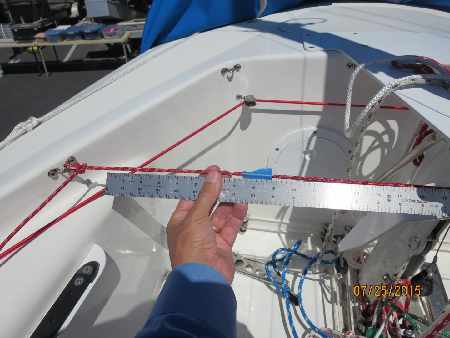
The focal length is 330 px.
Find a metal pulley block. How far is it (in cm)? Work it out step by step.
Position in the image: (425, 279)
Opposite edges: (420, 295), (433, 263)
Span in the image = sqrt((433 - 420)^2 + (295 - 263)^2) = 35 px
Physical span: about 5.2 cm
Distance from the camera = focal length * physical span / span in the image = 330 * 5.2 / 35 = 49.0 cm
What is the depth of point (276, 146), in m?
0.678
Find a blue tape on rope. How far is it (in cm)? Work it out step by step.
Position in the image: (258, 174)
Opposite edges: (242, 175), (271, 173)
Span in the image = sqrt((271 - 242)^2 + (175 - 173)^2) = 29 px
Physical span: about 4.1 cm
Distance from the camera = focal length * physical span / span in the image = 330 * 4.1 / 29 = 46.7 cm
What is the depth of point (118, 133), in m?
0.471
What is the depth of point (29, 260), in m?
0.382
